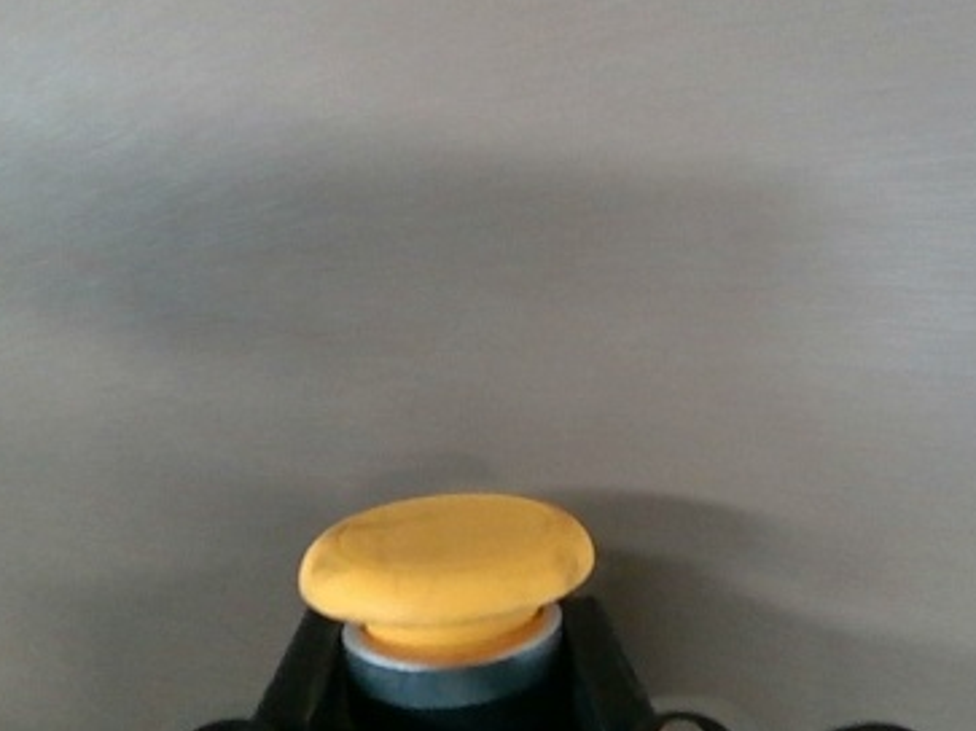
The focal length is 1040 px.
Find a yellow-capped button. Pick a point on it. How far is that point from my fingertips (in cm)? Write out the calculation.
Where the fingertips would meet: pixel (459, 651), depth ≈ 16.4 cm
Yellow-capped button: pixel (447, 579), depth ≈ 13.2 cm
Forward = object depth - fingertip depth = 13.2 - 16.4 = -3.2 cm
Right of the fingertips ≈ 0.1 cm
Down from the fingertips ≈ -2.1 cm
Straight-line distance = √(forward² + right² + down²) = √((-3.2)² + 0.1² + (-2.1)²) = 3.8 cm
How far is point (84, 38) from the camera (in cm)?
19.1
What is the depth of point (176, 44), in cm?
18.8
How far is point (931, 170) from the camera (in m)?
0.167
